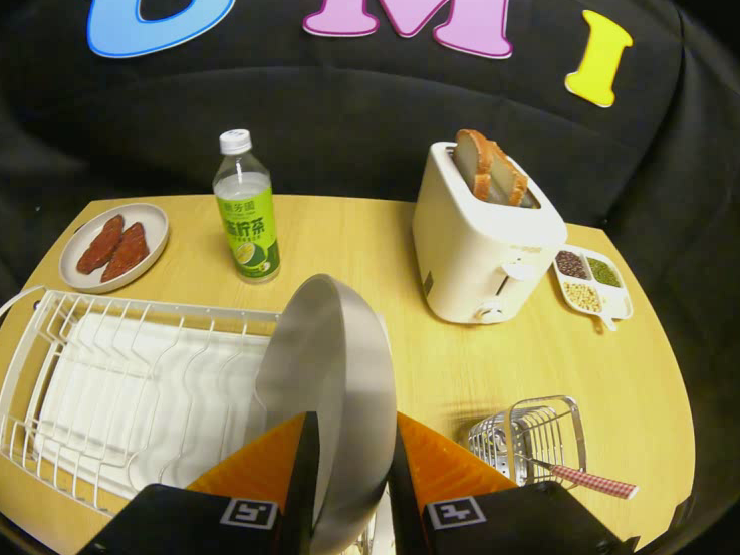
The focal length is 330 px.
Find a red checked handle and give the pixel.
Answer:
(588, 481)

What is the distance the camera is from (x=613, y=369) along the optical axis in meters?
0.33

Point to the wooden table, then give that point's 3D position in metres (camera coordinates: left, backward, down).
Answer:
(468,365), at (-0.107, -0.332, 0.108)

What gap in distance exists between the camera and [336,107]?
0.47 meters

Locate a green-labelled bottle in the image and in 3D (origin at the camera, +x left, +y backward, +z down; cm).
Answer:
(247, 210), at (11.7, -29.6, -7.5)

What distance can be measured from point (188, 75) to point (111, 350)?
0.48 meters

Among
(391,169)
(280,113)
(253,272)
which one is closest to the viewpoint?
(253,272)

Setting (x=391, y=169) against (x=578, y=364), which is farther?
(x=391, y=169)

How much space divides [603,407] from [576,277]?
0.736ft

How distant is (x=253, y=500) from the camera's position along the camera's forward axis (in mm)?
64

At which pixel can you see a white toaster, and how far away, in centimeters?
(483, 245), 27.6 centimeters

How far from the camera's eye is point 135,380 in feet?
0.86

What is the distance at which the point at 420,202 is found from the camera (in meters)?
0.42

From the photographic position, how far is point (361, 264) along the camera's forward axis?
0.42m

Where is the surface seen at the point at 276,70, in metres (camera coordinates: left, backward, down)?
(0.140, -0.399, -0.371)

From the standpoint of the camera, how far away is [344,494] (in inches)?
3.30

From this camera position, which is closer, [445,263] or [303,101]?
[445,263]

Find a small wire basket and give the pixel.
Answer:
(533,436)

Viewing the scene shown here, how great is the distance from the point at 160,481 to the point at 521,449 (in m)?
0.35

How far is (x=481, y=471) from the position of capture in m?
0.09

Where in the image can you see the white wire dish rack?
(106, 385)

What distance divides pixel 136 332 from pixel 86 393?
108 mm

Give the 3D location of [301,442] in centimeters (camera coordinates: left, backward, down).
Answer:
(2.5, -10.8, 7.1)
